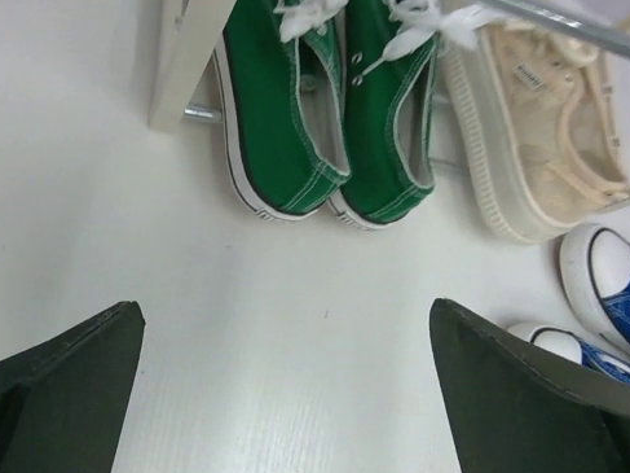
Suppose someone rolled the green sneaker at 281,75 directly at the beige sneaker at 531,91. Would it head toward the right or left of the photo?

right

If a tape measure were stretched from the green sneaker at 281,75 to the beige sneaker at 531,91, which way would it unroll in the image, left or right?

right

